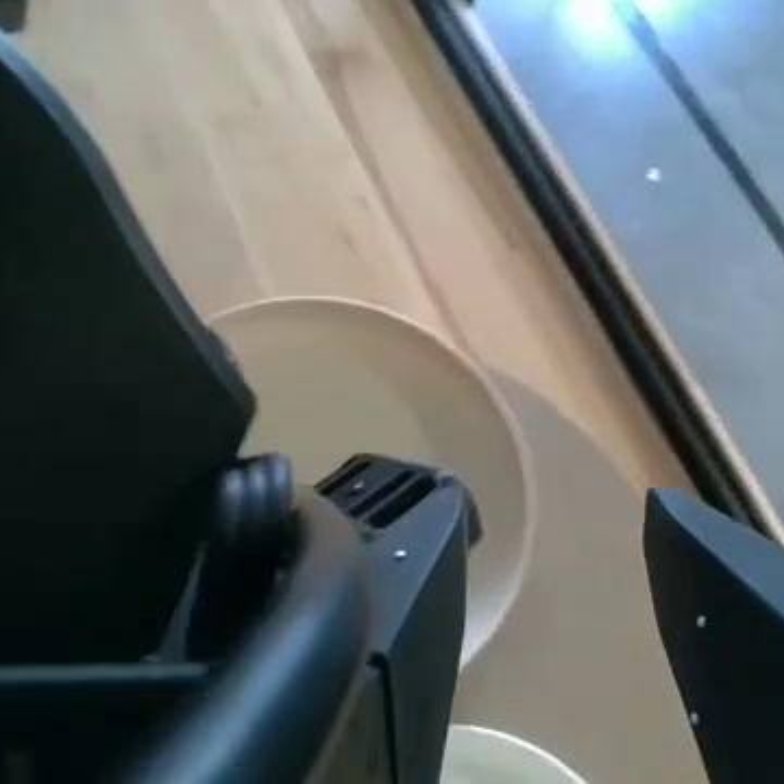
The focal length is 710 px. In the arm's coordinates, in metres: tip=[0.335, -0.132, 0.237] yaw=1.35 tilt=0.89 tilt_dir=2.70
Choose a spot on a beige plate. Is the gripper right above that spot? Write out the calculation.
Beige plate: pixel (380, 414)
Where the gripper would land: (373, 688)
Offset right in the picture ≈ -0.009 m
Offset up in the picture ≈ 0.130 m
Picture right, in the arm's axes = (cos(yaw), sin(yaw)) = (cos(1.35), sin(1.35)) = (0.219, 0.976)
Picture up, in the arm's axes = (-sin(yaw), cos(yaw)) = (-0.976, 0.219)
Move = offset right * picture right + offset up * picture up = -0.009 * (0.219, 0.976) + 0.130 * (-0.976, 0.219) = (-0.129, 0.020) m
Target = tip + move = (0.335, -0.132) + (-0.129, 0.020) = (0.206, -0.112) m
Length of the move = sqrt((-0.129)^2 + 0.020^2) = 0.131 m
Lined up (within 0.02 m)? 0.131 >= 0.02, so no
